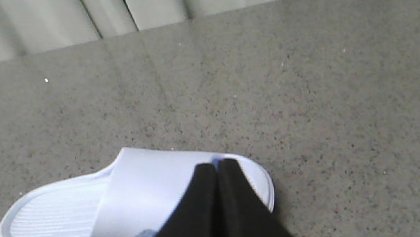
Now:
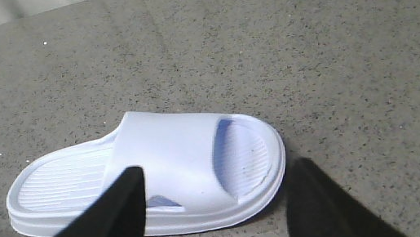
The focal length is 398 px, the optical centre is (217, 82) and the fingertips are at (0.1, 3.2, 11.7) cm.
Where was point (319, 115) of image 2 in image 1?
[307, 158]
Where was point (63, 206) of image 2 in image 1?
out of view
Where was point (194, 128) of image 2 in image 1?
[187, 165]
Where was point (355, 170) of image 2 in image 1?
[340, 212]
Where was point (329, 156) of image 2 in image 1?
[316, 198]
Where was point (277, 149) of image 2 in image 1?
[266, 189]
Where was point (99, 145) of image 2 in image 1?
[94, 180]
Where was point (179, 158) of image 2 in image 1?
[171, 193]
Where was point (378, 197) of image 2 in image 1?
out of view
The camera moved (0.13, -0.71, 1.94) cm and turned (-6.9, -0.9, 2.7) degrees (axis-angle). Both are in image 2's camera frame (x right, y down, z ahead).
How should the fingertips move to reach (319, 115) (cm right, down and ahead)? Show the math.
In image 1: (307, 158)
Lens distortion: small
Corrected for the turn = (307, 158) rotated by (6.9, 0.9, -2.7) degrees = (315, 105)
Shift in y = 105 − 115 = -10 px
Pixels from centre = 105 − 82 = 23 px
Depth = (focal length × move down − pixels from centre × move ahead) ÷ shift = (398 × (-0.71) − 23 × 1.94) ÷ (-10) = (-282.58 − 44.62) ÷ (-10) = -327.2 ÷ (-10) = 32.7 cm
Right of the camera = (x − centre x) × depth ÷ focal length = (319 − 217) × 32.7 ÷ 398 = 8.4 cm
Down from the camera = (y − centre y) × depth ÷ focal length = (115 − 82) × 32.7 ÷ 398 = 2.7 cm
Offset = (right, down, depth) − fingertips = (8.4, 2.7, 32.7) − (0.1, 3.2, 11.7) = (8.3, -0.5, 21.0) cm
Would the fingertips close on that exact spot? no
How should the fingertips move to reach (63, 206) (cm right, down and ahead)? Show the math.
In image 1: out of view, so can't triangulate
Depth ≈ 31.7 cm
Right of the camera = (x − centre x) × depth ÷ focal length = (63 − 217) × 31.7 ÷ 398 = -12.3 cm
Down from the camera = (y − centre y) × depth ÷ focal length = (206 − 82) × 31.7 ÷ 398 = 9.9 cm
Offset = (right, down, depth) − fingertips = (-12.3, 9.9, 31.7) − (0.1, 3.2, 11.7) = (-12.4, 6.7, 20.0) cm
Would the fingertips close on that exact spot? no
